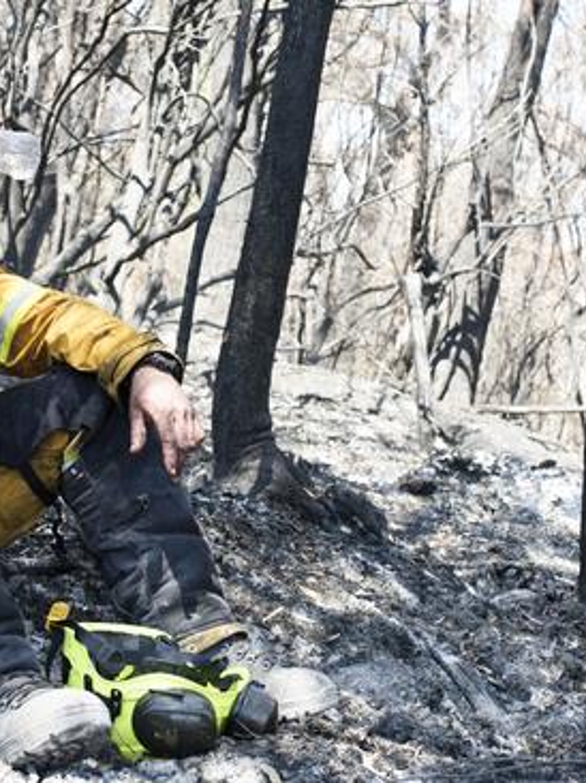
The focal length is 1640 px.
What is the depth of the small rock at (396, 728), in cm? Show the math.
Edge pixels: (372, 725), (413, 738)
Real size ≈ 9.9 cm
Size in pixels = √((413 - 372)² + (738 - 725)²) = 43 px
Distance = focal length · real size / size in pixels = 1640 · 9.9 / 43 = 377.6 cm
